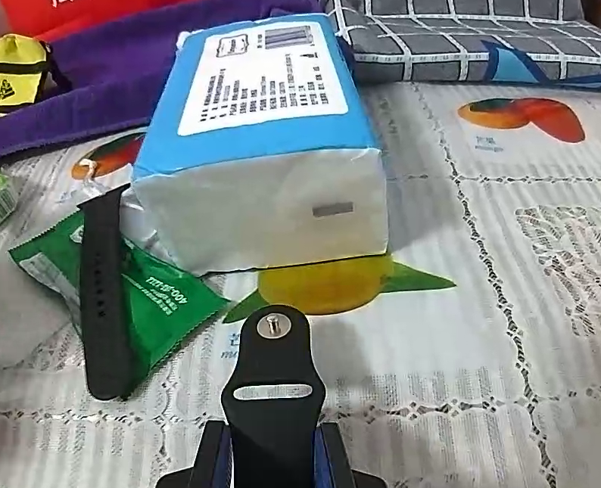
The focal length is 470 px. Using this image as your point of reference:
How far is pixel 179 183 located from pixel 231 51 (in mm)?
105

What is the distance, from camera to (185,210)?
169 mm

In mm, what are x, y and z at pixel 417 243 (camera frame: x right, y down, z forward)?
(50, -1, 195)

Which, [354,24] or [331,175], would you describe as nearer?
[331,175]

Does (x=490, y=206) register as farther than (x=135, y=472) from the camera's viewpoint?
Yes

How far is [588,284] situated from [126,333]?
0.614ft

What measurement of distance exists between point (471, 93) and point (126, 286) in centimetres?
24.5

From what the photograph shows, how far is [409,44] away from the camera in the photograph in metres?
0.29

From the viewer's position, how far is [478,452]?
0.13m

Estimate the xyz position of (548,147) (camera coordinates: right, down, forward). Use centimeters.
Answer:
(14.3, -6.1, 24.0)

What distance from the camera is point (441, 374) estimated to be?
148 millimetres

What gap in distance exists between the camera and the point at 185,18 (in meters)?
0.44

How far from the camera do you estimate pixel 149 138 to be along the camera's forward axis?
0.18 metres

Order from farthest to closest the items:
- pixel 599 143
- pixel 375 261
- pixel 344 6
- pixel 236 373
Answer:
pixel 344 6 > pixel 599 143 > pixel 375 261 > pixel 236 373

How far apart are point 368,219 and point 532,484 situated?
11.1 centimetres

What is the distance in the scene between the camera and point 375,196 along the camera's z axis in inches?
6.67

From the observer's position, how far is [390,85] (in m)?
0.30

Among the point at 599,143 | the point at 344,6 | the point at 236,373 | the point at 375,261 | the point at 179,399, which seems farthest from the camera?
the point at 344,6

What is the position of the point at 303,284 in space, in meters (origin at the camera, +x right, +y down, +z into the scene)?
(0.001, 0.016, 0.185)

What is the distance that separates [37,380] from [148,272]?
67 mm

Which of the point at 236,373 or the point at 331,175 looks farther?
the point at 331,175

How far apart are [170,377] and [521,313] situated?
0.436ft

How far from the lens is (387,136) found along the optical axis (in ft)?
0.84
